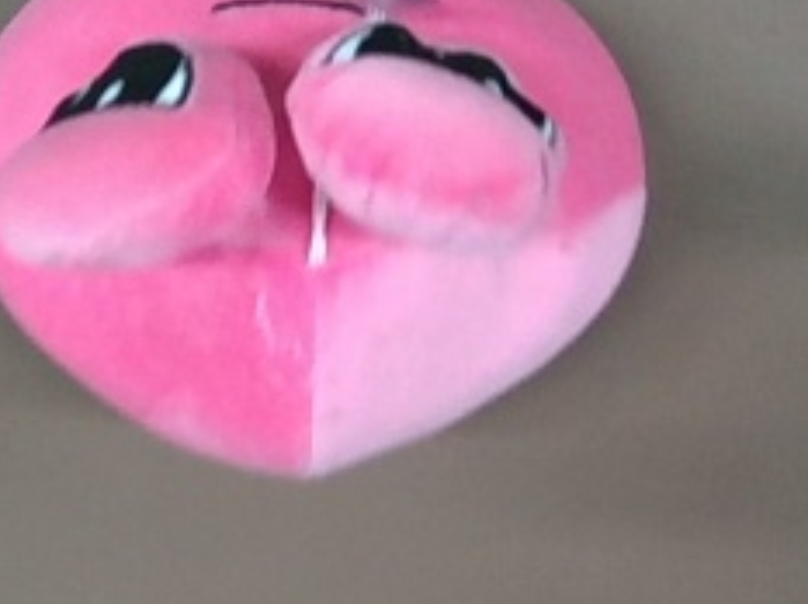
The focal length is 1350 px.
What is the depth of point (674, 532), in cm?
49.2
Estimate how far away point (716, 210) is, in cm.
44.5
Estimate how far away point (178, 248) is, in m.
0.26
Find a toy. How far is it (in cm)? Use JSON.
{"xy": [376, 171], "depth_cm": 25.7}
